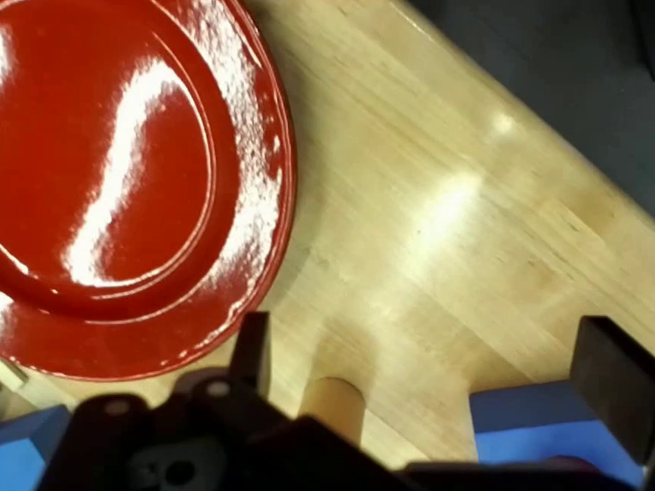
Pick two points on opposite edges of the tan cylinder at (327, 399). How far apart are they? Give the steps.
True size ≈ 3.7 cm
Edges: (307, 388), (362, 420)
Size in pixels = sqrt((362 - 307)^2 + (420 - 388)^2) = 64 px
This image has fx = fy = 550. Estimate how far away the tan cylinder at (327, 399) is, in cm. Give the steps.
Distance from the camera = focal length * true size / size in pixels = 550 * 3.7 / 64 = 31.8 cm
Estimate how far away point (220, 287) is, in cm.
29.4
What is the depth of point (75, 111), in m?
0.29
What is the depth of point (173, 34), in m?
0.27
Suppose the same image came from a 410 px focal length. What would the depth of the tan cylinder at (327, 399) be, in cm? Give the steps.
Distance from the camera = focal length * true size / size in pixels = 410 * 3.7 / 64 = 23.7 cm
